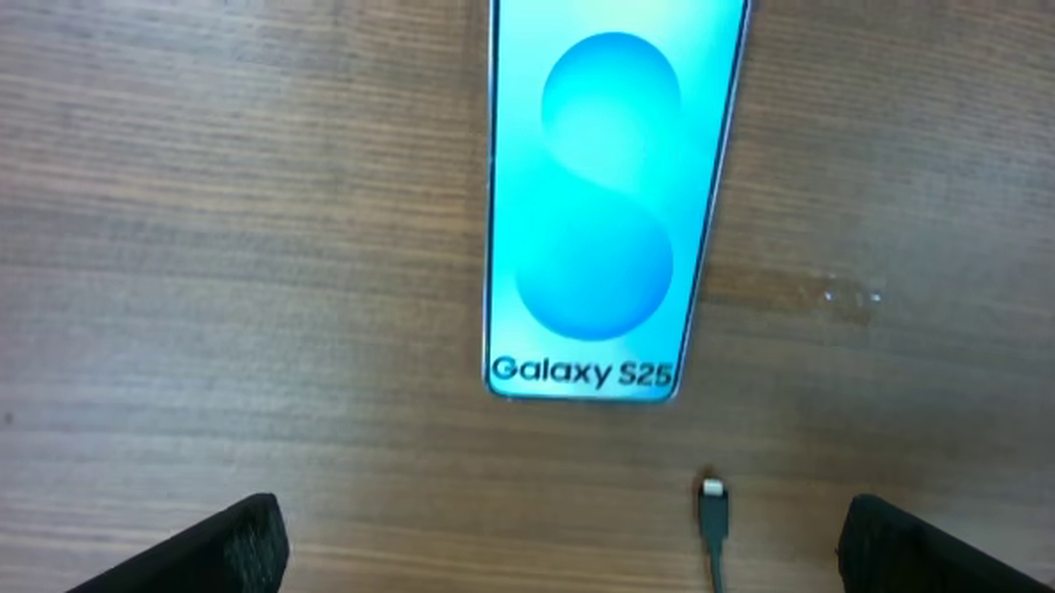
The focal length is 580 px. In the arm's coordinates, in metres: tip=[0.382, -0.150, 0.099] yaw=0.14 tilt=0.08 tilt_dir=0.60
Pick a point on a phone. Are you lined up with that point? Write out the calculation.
Phone: pixel (604, 196)
Where the gripper would land: (544, 296)
Gap right in the picture ≈ 0.019 m
Gap up in the picture ≈ 0.033 m
Picture right, in the arm's axes = (cos(yaw), sin(yaw)) = (cos(0.14), sin(0.14)) = (0.990, 0.140)
Picture up, in the arm's axes = (-sin(yaw), cos(yaw)) = (-0.140, 0.990)
Move = gap right × picture right + gap up × picture up = 0.019 × (0.990, 0.140) + 0.033 × (-0.140, 0.990) = (0.014, 0.035) m
Goal = tip + move = (0.382, -0.150) + (0.014, 0.035) = (0.396, -0.115) m
Length of the move = √(0.014² + 0.035²) = 0.038 m
Lined up (within 0.02 m)? 0.038 ≥ 0.02, so no
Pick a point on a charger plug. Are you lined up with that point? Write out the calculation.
Charger plug: pixel (713, 506)
Where the gripper would land: (544, 296)
Gap right in the picture ≈ 0.071 m
Gap up in the picture ≈ -0.099 m
Picture right, in the arm's axes = (cos(yaw), sin(yaw)) = (cos(0.14), sin(0.14)) = (0.990, 0.140)
Picture up, in the arm's axes = (-sin(yaw), cos(yaw)) = (-0.140, 0.990)
Move = gap right × picture right + gap up × picture up = 0.071 × (0.990, 0.140) + (-0.099) × (-0.140, 0.990) = (0.084, -0.088) m
Goal = tip + move = (0.382, -0.150) + (0.084, -0.088) = (0.466, -0.238) m
Length of the move = √(0.084² + (-0.088)²) = 0.122 m
Lined up (within 0.02 m)? 0.122 ≥ 0.02, so no
